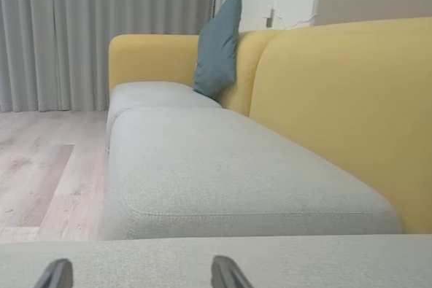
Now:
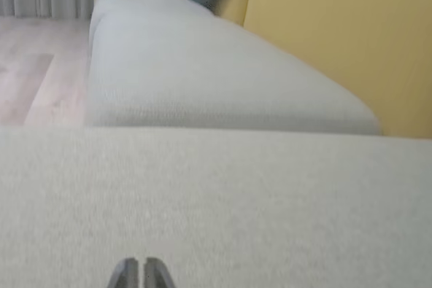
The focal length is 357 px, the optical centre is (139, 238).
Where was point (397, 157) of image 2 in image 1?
[421, 266]
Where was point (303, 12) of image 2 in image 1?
[305, 105]
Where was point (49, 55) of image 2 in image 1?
[70, 145]
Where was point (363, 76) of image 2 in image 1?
[372, 166]
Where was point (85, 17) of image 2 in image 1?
[102, 109]
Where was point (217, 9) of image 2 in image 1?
[223, 100]
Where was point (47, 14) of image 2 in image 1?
[68, 107]
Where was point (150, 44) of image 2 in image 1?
[164, 144]
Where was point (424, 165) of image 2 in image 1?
out of view
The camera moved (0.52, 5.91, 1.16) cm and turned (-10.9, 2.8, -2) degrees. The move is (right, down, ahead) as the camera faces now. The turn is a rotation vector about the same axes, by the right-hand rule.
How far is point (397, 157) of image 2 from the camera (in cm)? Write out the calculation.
Same point in image 1: (421, 266)
Lens distortion: too large to triangulate
Depth by eye ≈ 40.3 cm
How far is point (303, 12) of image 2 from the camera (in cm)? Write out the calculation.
Same point in image 1: (305, 105)
Lens distortion: too large to triangulate
Depth by eye ≈ 101.4 cm
